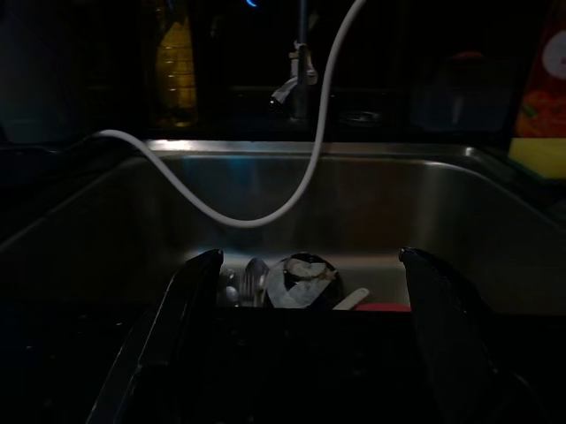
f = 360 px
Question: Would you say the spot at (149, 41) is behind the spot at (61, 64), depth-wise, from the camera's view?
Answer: Yes

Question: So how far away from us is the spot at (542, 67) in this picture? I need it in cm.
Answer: Roughly 44.7 centimeters

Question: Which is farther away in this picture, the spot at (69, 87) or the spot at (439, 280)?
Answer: The spot at (69, 87)

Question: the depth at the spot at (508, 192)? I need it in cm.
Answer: Roughly 43.0 centimeters

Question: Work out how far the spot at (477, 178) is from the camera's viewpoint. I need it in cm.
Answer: Roughly 48.6 centimeters

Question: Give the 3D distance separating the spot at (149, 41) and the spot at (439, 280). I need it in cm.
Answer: Roughly 57.3 centimeters

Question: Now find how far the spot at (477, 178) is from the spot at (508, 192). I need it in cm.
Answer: Roughly 6.0 centimeters

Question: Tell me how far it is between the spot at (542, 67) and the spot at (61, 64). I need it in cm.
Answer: Roughly 59.3 centimeters

